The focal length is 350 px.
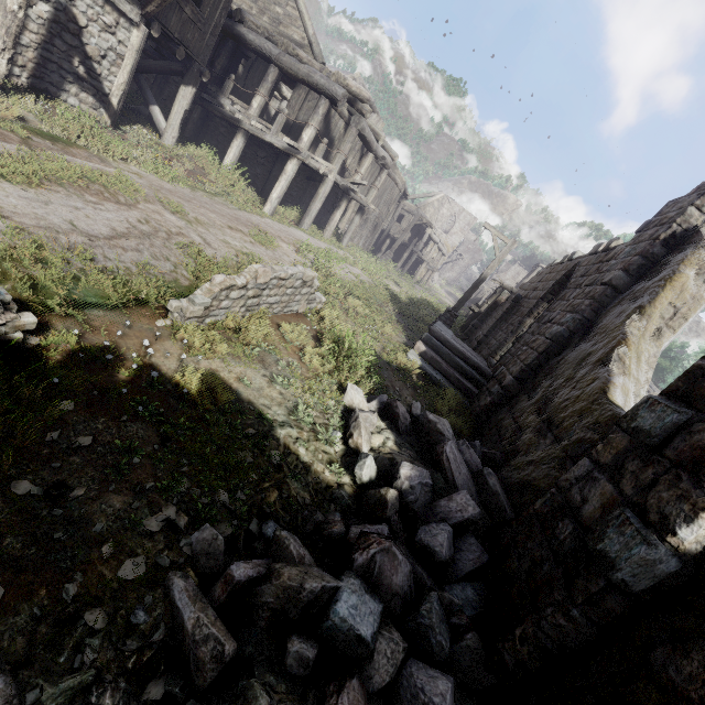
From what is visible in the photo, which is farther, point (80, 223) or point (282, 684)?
point (80, 223)

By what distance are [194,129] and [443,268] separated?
202 feet

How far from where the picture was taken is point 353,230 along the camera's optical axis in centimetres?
1917

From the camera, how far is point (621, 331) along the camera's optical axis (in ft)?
18.6

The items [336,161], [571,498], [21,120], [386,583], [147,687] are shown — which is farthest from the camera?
[336,161]

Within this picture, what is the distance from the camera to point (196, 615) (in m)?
2.23

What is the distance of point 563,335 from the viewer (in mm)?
7250

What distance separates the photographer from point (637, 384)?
5332mm

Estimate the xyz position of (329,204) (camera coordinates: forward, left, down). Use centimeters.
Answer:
(2006, 129, -843)

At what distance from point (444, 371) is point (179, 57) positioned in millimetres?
11817

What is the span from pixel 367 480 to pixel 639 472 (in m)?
2.55

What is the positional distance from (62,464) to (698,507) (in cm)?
441

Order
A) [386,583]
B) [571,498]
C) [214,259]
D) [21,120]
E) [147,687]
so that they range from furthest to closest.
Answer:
[21,120] > [214,259] > [571,498] > [386,583] > [147,687]

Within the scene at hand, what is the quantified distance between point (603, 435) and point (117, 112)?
13321 millimetres

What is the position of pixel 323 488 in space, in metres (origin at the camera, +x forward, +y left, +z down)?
(3.92, 0.32, 1.51)

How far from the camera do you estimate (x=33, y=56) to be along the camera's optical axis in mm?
7758

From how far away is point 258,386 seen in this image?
183 inches

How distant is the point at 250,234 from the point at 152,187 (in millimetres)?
2333

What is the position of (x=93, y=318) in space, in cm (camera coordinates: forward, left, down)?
(388, 286, -37)

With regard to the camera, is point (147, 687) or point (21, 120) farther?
point (21, 120)

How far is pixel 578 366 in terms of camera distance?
6.04m

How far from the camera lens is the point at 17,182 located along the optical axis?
466 centimetres

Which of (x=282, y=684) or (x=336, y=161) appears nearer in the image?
(x=282, y=684)
